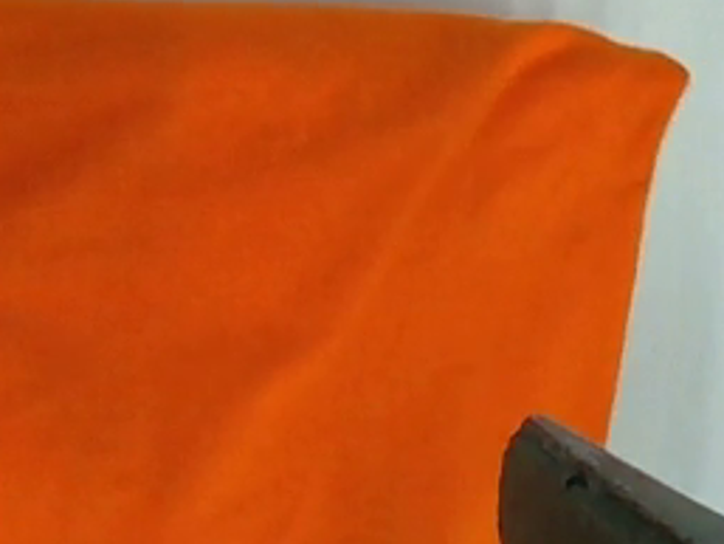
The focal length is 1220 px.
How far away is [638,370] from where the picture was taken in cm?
37.9

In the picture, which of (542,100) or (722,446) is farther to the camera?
(722,446)

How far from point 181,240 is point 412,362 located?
0.07m

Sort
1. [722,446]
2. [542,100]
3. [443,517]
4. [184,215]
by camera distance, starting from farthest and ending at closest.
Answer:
[722,446] > [443,517] > [542,100] > [184,215]

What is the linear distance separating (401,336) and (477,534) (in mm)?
64

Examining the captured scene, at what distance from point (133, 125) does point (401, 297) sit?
0.08m

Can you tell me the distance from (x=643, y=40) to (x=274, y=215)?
0.446 ft

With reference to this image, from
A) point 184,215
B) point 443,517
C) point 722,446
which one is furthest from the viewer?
point 722,446

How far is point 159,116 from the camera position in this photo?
254mm

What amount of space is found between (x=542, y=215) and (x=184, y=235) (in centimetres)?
9.0

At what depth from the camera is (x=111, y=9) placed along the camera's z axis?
0.802 ft

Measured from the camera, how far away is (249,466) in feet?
0.93

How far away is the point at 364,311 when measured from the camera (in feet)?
0.96

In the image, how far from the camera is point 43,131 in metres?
0.24

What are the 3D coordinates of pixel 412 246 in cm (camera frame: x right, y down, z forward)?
(1.0, -0.6, 29.1)

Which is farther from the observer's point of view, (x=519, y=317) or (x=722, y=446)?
(x=722, y=446)

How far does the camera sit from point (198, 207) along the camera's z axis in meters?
0.26

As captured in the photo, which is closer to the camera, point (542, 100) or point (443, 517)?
point (542, 100)

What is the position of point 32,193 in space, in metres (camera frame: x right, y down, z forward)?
(-0.067, -0.016, 0.241)

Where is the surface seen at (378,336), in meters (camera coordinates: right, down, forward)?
(0.003, 0.016, 0.296)

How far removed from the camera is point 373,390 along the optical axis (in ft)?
0.99

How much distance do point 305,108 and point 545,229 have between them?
2.78 inches

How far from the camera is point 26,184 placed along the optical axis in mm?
240
